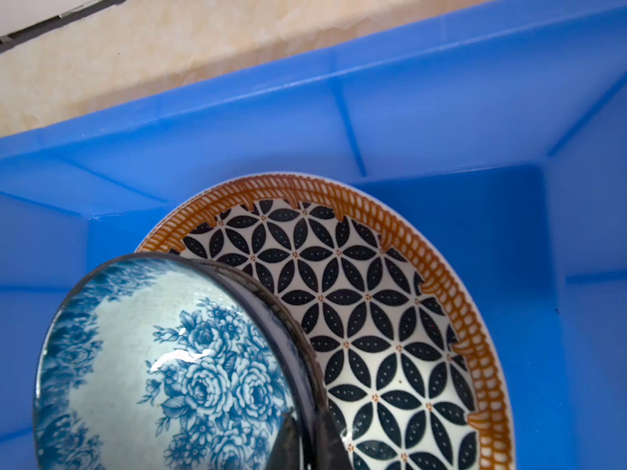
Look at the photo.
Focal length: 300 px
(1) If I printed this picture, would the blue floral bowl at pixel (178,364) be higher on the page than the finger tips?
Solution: Yes
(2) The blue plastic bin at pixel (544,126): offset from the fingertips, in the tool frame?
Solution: Right by 106 mm, up by 75 mm, forward by 79 mm
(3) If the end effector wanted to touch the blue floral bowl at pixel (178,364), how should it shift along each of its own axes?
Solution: Left by 61 mm, down by 24 mm, forward by 49 mm
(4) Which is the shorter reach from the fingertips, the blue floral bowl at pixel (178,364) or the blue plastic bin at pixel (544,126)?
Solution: The blue floral bowl
